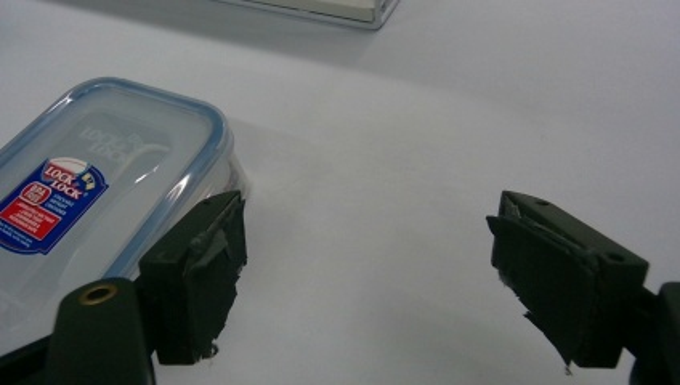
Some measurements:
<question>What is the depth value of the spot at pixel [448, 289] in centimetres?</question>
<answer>15.2</answer>
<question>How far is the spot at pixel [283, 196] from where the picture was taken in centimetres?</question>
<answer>18.5</answer>
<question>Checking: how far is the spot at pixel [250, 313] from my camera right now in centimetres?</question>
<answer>15.5</answer>
